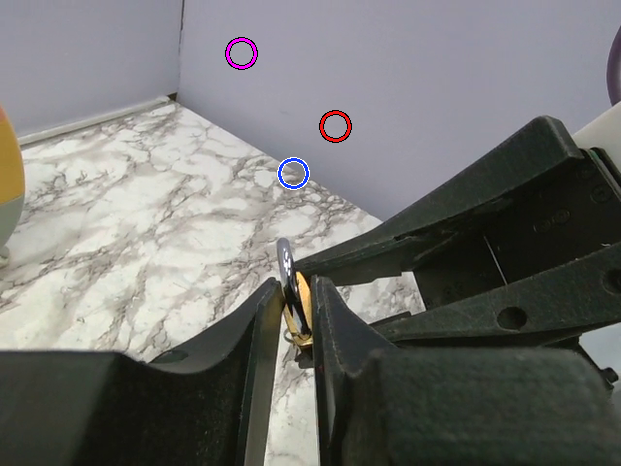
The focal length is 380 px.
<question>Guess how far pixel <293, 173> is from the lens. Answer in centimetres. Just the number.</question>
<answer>73.0</answer>
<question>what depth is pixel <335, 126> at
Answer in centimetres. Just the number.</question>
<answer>70.4</answer>
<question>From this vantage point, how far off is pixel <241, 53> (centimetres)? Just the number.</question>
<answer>72.1</answer>
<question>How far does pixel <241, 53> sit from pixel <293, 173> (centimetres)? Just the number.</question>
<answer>24.8</answer>
